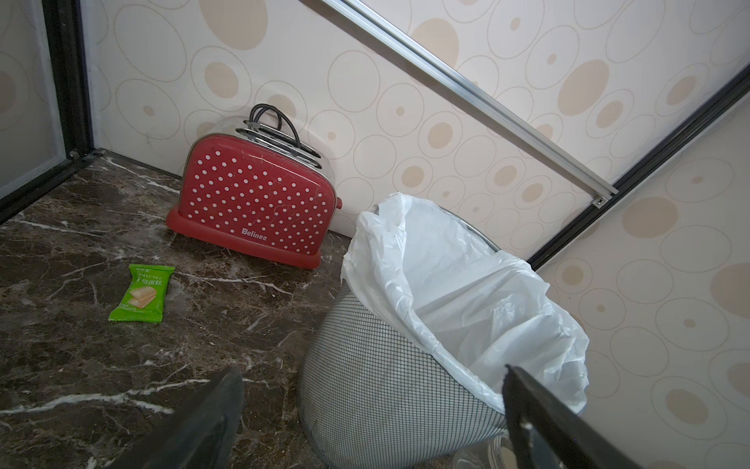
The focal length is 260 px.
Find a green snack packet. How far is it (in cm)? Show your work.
Position in the image: (141, 305)
Edges: (135, 320), (148, 265)
Size in pixels = sqrt((148 - 135)^2 + (320 - 265)^2) = 57 px
Real size ≈ 7.6 cm
Depth = focal length * real size / size in pixels = 260 * 7.6 / 57 = 34.7 cm
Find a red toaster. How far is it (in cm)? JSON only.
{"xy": [259, 201], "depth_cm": 44.9}
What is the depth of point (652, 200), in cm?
68.2
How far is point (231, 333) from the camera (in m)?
0.397
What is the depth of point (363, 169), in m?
0.644
